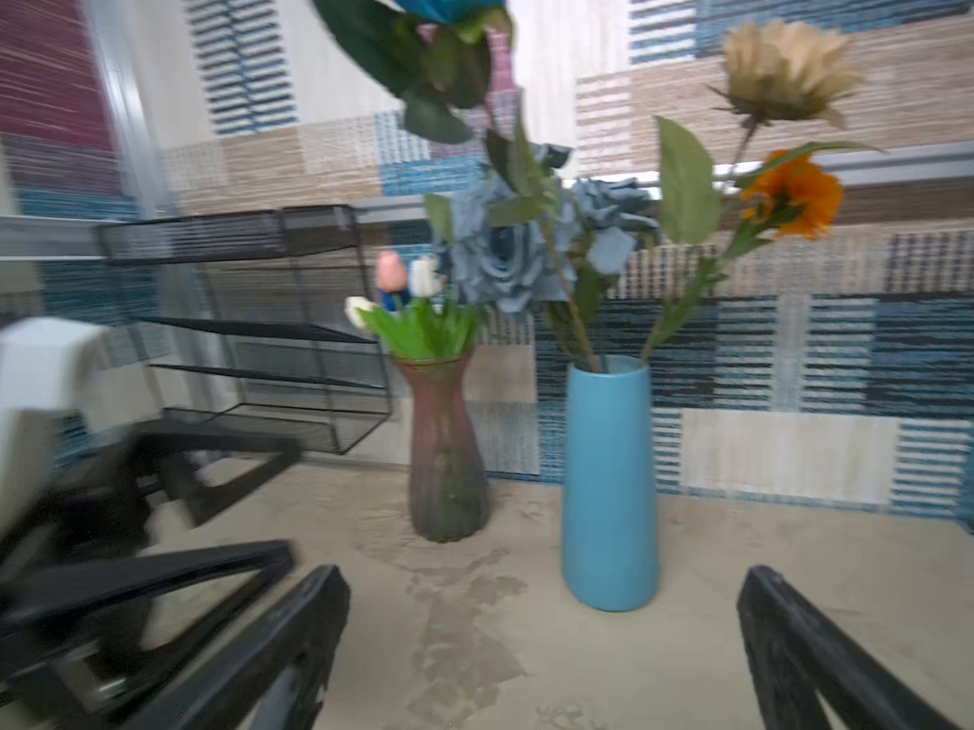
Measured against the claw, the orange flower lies right.
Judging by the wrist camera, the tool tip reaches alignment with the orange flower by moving up.
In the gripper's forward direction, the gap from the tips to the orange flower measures 27.5 centimeters.
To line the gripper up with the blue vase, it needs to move 6.0 centimeters right.
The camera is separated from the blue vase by 35.9 centimeters.
